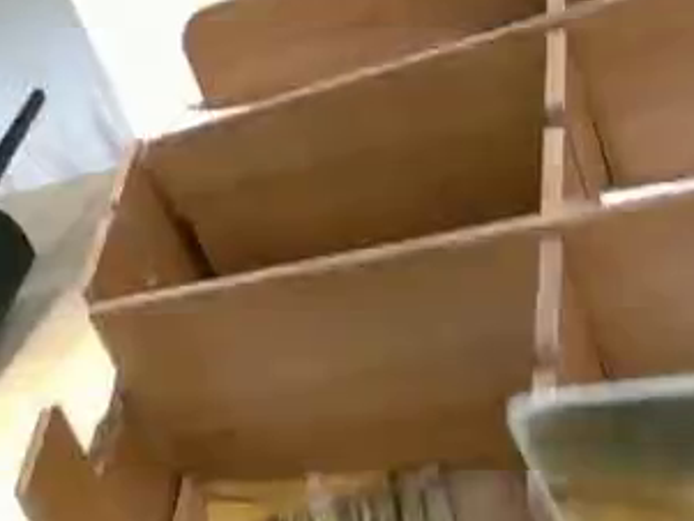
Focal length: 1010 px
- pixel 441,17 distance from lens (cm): 22.7
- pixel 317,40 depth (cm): 23.5
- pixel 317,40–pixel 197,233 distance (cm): 5.3
